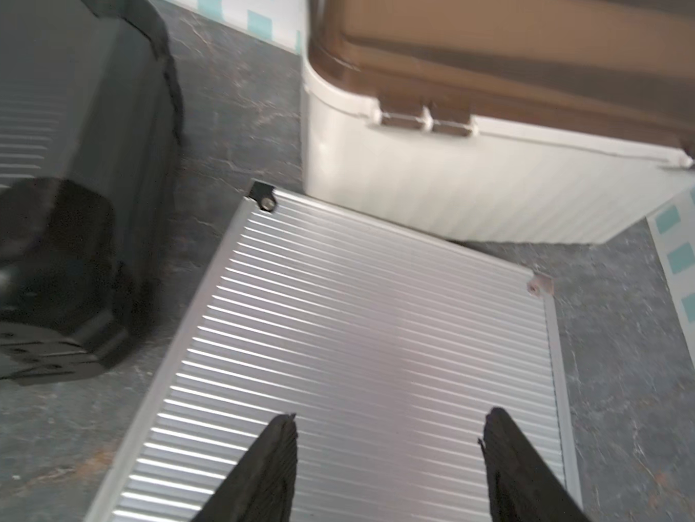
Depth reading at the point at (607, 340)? 28.8 cm
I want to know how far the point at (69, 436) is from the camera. 19.5 cm
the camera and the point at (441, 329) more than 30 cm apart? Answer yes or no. no
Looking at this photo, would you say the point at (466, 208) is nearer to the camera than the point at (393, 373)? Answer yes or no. no
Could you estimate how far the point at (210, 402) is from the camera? 15.8 cm
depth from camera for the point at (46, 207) 14.8 cm
